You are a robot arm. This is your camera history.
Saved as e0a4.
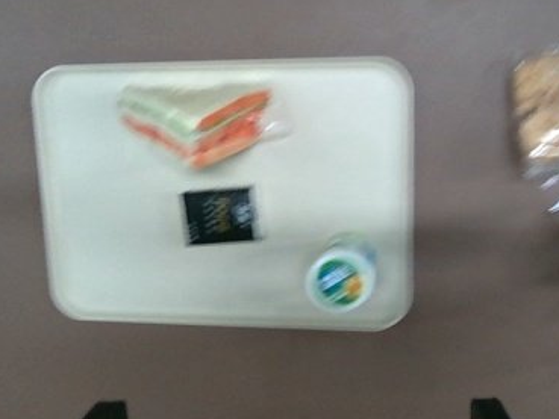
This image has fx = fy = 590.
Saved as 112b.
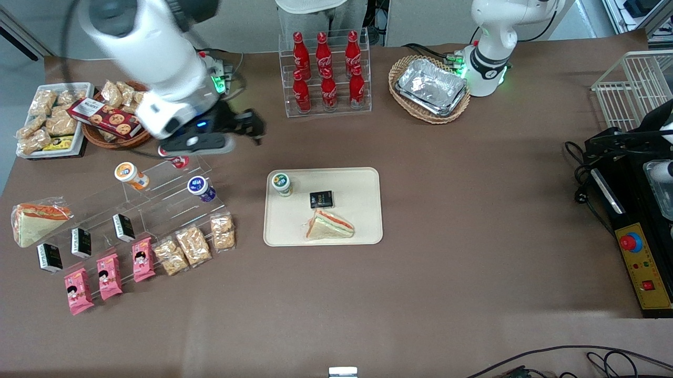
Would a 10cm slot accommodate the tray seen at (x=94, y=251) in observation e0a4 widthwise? no
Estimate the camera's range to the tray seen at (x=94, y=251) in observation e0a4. approximately 62.0cm
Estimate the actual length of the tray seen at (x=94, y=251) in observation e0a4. approximately 39.1cm
